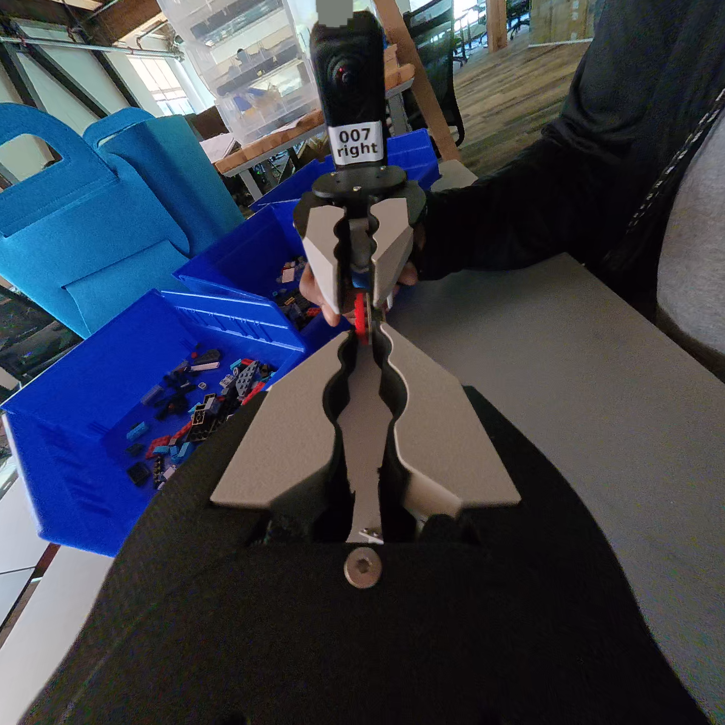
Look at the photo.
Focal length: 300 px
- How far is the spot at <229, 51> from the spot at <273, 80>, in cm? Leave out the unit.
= 18.8
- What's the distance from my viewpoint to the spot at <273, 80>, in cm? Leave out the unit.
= 126.2
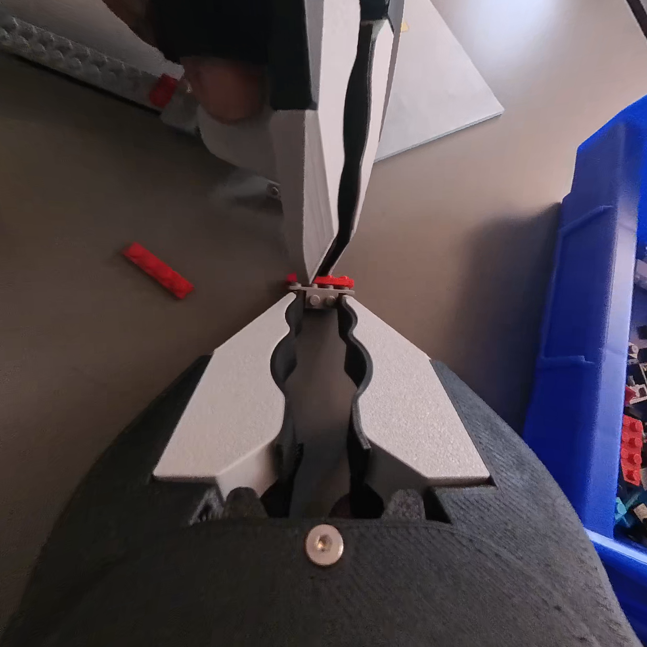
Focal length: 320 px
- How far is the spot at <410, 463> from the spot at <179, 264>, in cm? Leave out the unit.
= 13.0
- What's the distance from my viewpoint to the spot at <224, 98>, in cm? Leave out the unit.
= 10.5
